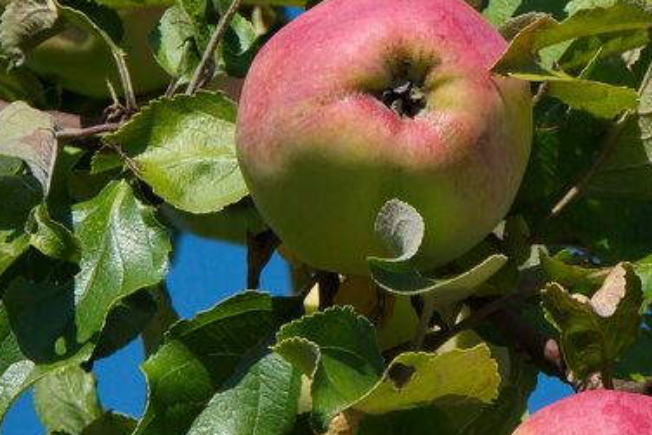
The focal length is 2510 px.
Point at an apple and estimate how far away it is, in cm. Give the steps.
Pixel: (380, 123)
Opposite edges: (241, 168), (522, 82)
Span in the image = sqrt((522 - 241)**2 + (168 - 82)**2) = 294 px
Real span ~ 7.2 cm
Depth = focal length * real span / span in the image = 2510 * 7.2 / 294 = 61.5 cm
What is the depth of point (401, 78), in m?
0.61
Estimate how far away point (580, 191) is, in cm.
67.4
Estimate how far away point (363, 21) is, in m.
0.61
